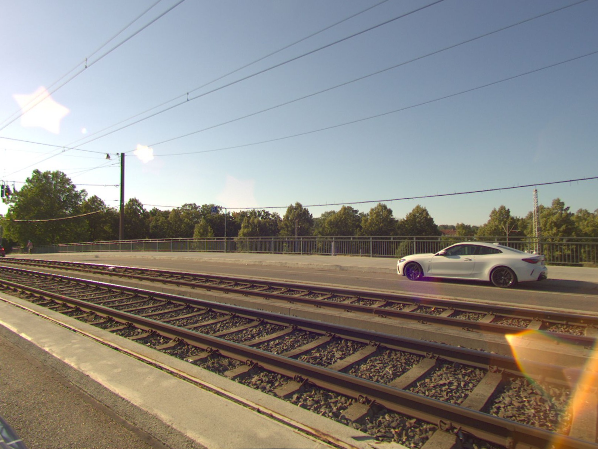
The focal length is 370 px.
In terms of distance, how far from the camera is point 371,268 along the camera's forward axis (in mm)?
16987

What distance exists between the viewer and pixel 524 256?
11.8 meters

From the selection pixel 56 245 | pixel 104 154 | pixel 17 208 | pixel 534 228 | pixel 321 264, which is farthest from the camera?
pixel 534 228

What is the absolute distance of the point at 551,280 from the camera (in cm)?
1291

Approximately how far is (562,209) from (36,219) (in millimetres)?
93890

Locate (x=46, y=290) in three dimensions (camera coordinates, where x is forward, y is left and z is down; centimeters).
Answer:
(939, 658, 166)

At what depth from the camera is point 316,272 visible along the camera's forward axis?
54.1 feet

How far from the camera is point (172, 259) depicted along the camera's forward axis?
26509 mm

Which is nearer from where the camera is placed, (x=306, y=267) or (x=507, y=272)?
(x=507, y=272)

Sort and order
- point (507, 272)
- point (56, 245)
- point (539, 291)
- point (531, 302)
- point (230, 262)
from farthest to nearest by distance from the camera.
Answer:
1. point (56, 245)
2. point (230, 262)
3. point (507, 272)
4. point (539, 291)
5. point (531, 302)

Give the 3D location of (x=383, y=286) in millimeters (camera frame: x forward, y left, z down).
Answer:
(11645, -2598, 1839)

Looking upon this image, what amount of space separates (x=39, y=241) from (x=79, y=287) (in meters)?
60.7

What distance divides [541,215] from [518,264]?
71.6 metres

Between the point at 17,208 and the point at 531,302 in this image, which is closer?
the point at 531,302

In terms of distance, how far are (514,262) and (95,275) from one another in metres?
14.0

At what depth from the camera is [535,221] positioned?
7475 cm

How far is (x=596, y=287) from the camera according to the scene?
1219cm

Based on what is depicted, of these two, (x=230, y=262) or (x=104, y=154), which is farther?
(x=104, y=154)

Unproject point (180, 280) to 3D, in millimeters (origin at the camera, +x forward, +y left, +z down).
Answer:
(11860, 3834, 1742)

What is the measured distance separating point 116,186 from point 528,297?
42947 millimetres

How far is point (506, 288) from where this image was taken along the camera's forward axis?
11686 mm

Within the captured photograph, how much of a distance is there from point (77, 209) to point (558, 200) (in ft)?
290

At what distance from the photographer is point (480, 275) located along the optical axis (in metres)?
12.4
